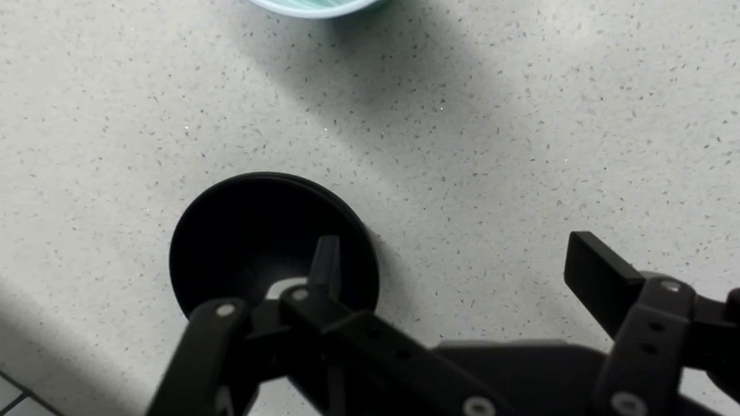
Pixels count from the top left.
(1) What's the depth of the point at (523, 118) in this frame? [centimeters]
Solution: Roughly 25.9 centimeters from the viewpoint.
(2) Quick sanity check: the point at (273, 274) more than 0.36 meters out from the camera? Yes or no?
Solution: No
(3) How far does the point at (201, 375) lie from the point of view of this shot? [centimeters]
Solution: 8.7 centimeters.
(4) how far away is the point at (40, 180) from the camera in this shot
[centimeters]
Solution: The point at (40, 180) sits about 29.9 centimeters away.
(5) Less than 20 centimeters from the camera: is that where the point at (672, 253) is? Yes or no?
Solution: No
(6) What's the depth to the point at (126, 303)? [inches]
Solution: Roughly 12.5 inches from the viewpoint.
